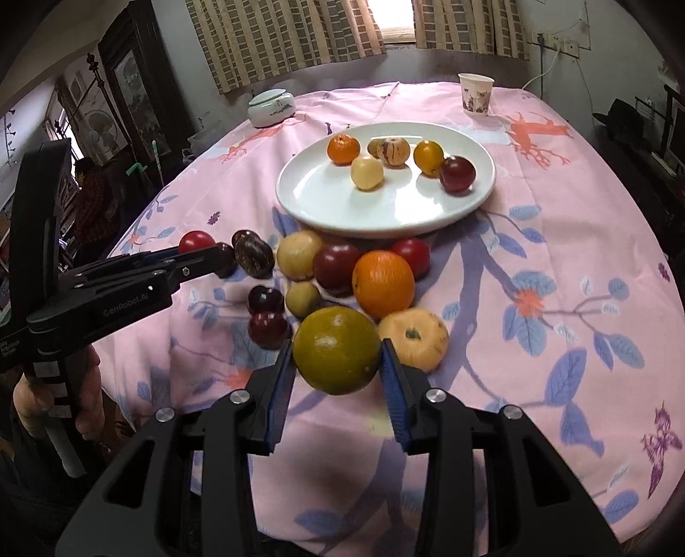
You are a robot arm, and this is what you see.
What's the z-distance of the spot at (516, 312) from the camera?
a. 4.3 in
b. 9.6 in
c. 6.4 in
c
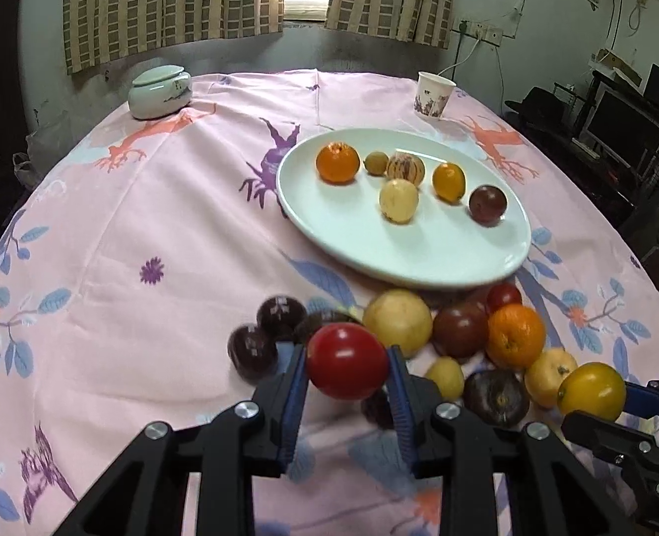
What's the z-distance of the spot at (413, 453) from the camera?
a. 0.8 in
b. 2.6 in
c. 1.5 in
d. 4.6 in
b
